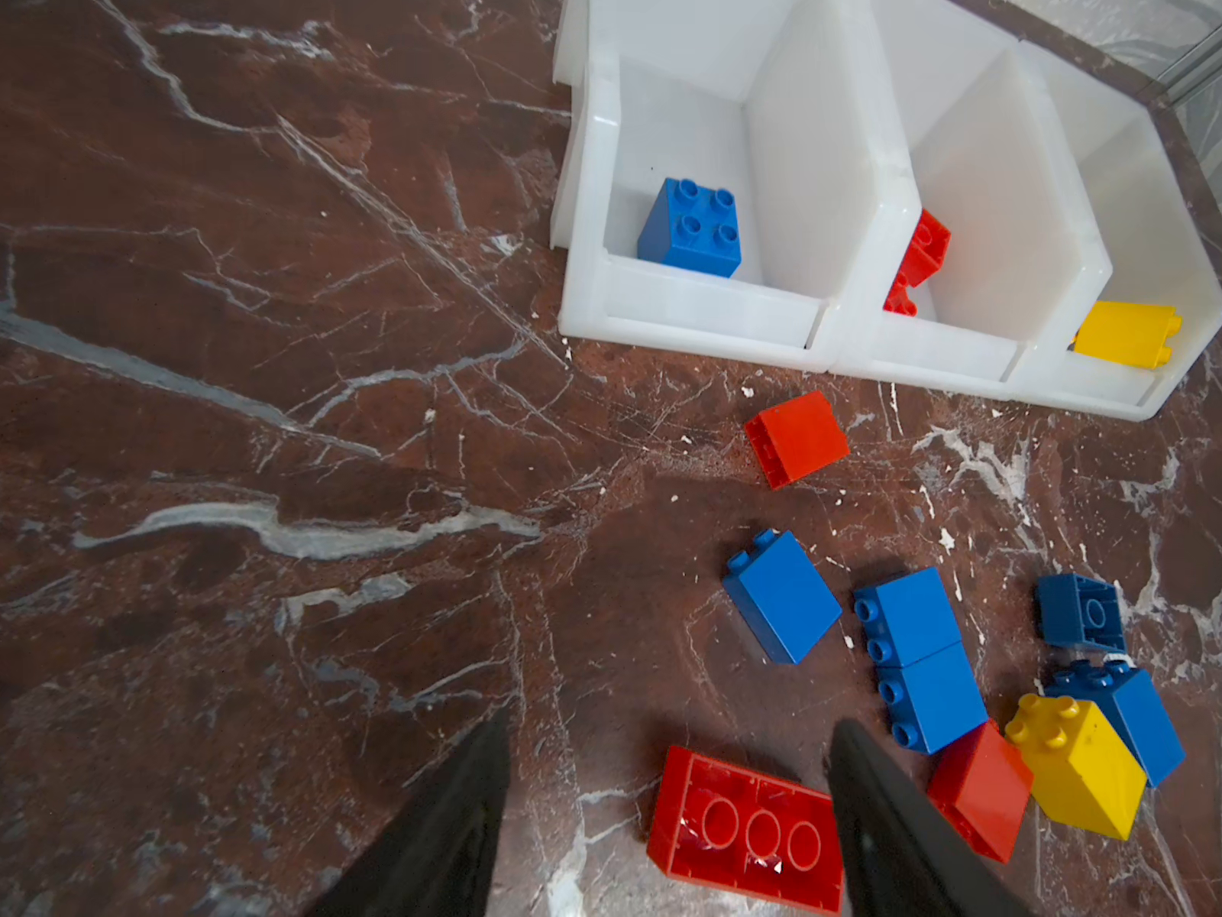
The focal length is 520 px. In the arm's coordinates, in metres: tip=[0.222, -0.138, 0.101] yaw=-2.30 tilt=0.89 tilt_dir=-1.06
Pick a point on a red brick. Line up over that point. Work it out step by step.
Red brick: at (748, 830)
Where the gripper would land: (558, 712)
Gap right in the image ≈ 0.062 m
Gap up in the image ≈ -0.035 m
Image right, in the arm's axes = (cos(yaw), sin(yaw)) = (cos(-2.30), sin(-2.30)) = (-0.666, -0.746)
Image up, in the arm's axes = (-sin(yaw), cos(yaw)) = (0.746, -0.666)
Move = gap right × image right + gap up × image up = 0.062 × (-0.666, -0.746) + (-0.035) × (0.746, -0.666) = (-0.067, -0.023) m
Target = tip + move = (0.222, -0.138) + (-0.067, -0.023) = (0.155, -0.161) m
Distance to move = √((-0.067)² + (-0.023)²) = 0.071 m
Lined up already (within 0.02 m)? 0.071 ≥ 0.02, so no
